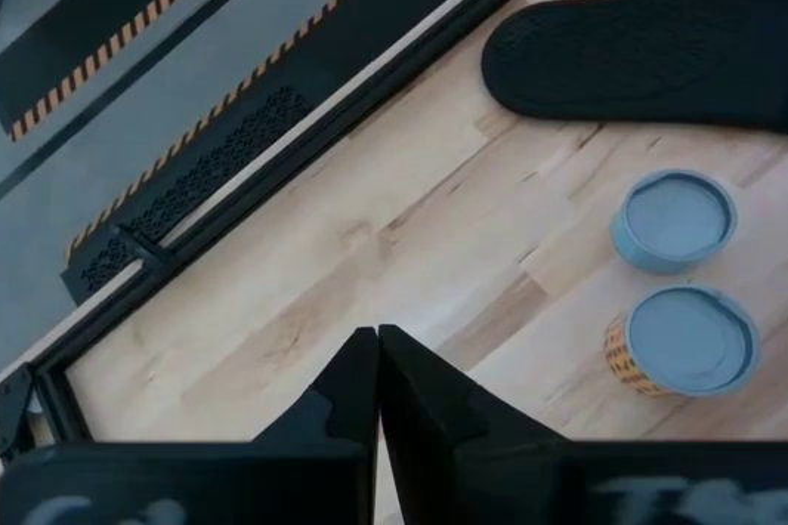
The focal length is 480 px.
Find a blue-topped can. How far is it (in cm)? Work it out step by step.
Pixel: (674, 219)
Edges: (635, 184), (708, 258)
Span in pixels = √((708 - 635)² + (258 - 184)²) = 104 px
Physical span ≈ 6.4 cm
Distance = focal length × physical span / span in pixels = 480 × 6.4 / 104 = 29.5 cm
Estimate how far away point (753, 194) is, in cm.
33.2
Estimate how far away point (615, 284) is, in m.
0.341
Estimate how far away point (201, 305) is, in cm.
43.6
